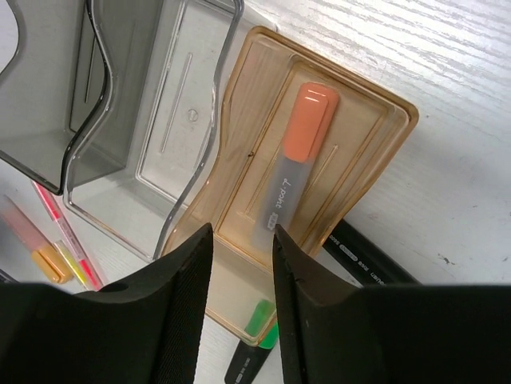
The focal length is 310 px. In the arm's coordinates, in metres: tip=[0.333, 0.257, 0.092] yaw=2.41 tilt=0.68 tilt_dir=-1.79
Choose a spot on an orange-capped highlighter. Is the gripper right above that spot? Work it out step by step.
Orange-capped highlighter: pixel (300, 152)
Spot straight below the gripper: (281, 195)
Offset right in the picture ≈ 0.012 m
Offset up in the picture ≈ 0.030 m
Picture right, in the arm's axes = (cos(yaw), sin(yaw)) = (cos(2.41), sin(2.41)) = (-0.744, 0.668)
Picture up, in the arm's axes = (-sin(yaw), cos(yaw)) = (-0.668, -0.744)
Move = offset right * picture right + offset up * picture up = 0.012 * (-0.744, 0.668) + 0.030 * (-0.668, -0.744) = (-0.029, -0.014) m
Goal = tip + move = (0.333, 0.257) + (-0.029, -0.014) = (0.304, 0.243) m
Distance to move = sqrt((-0.029)^2 + (-0.014)^2) = 0.032 m
Lined up (within 0.02 m)? 0.032 >= 0.02, so no
